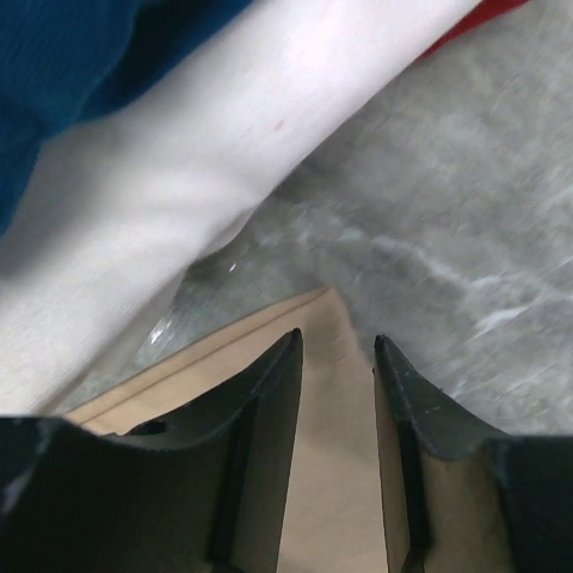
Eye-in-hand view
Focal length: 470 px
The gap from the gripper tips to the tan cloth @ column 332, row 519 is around 8.5 centimetres.
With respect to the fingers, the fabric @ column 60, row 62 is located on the left.
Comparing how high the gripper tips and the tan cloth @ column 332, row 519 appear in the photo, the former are higher.
